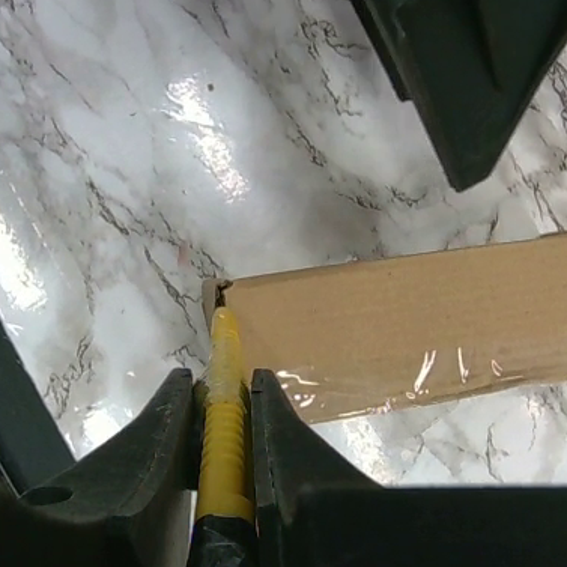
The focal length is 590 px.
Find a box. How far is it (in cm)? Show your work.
Pixel: (360, 339)
Endpoints: (453, 252), (472, 394)
Apparent size = sqrt((472 - 453)^2 + (394 - 252)^2) = 143 px
Actual size: about 5.0 cm
Depth = focal length * actual size / apparent size = 590 * 5.0 / 143 = 20.6 cm
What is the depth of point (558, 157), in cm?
30.8
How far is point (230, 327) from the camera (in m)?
0.178
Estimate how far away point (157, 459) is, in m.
0.090
